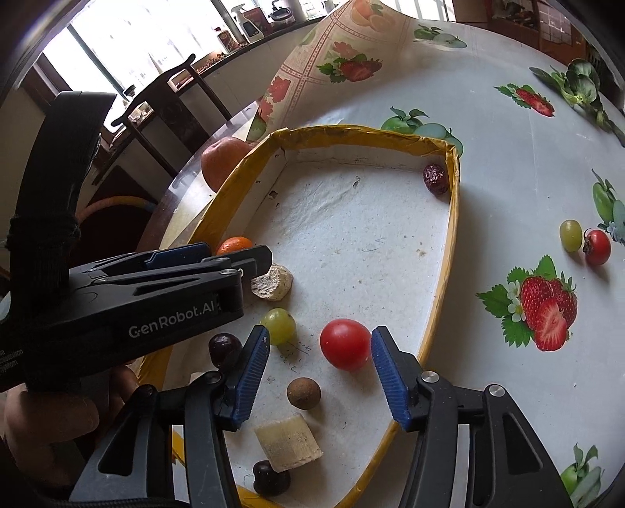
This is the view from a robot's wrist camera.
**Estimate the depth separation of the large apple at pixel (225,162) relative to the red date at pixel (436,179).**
approximately 7.3 cm

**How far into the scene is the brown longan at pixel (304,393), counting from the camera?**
approximately 12.9 cm

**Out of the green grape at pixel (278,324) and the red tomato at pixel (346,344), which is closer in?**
the red tomato

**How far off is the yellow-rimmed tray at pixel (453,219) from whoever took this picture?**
approximately 12.4 cm

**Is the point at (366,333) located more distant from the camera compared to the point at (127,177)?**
no

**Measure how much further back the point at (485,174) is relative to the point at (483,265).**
approximately 2.3 cm

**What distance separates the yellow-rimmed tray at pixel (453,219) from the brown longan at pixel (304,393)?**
approximately 13.5 cm

